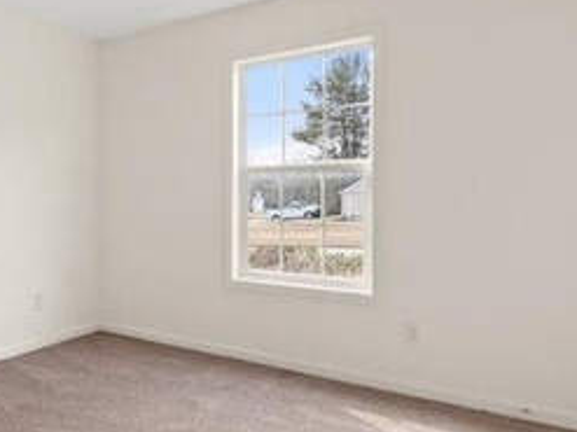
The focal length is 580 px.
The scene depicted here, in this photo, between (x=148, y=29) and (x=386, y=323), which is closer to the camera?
(x=386, y=323)

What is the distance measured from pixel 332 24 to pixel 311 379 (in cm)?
222

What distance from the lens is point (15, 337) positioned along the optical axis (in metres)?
3.84

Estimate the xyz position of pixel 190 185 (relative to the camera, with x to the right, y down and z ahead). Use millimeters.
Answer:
(-764, -227, 4339)

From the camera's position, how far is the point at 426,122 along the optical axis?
3.60m

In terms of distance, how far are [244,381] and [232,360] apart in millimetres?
475

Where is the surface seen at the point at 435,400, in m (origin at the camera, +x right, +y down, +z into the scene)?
(0.75, 1.03, 3.58)

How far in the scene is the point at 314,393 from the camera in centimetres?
353

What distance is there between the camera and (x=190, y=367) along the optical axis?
386 cm

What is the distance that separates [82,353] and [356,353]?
73.4 inches

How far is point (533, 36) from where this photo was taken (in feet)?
11.1

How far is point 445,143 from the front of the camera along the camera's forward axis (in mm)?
3559

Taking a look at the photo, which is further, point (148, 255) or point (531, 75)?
point (148, 255)

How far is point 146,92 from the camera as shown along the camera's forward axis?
450 cm

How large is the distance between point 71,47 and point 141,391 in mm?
2750

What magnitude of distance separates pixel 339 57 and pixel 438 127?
0.82 m

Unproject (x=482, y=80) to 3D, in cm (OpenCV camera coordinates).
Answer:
(95, -71, 348)

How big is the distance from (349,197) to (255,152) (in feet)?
2.48

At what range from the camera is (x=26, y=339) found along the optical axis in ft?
12.9

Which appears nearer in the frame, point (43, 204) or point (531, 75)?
point (531, 75)

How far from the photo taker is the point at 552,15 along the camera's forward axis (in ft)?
11.0
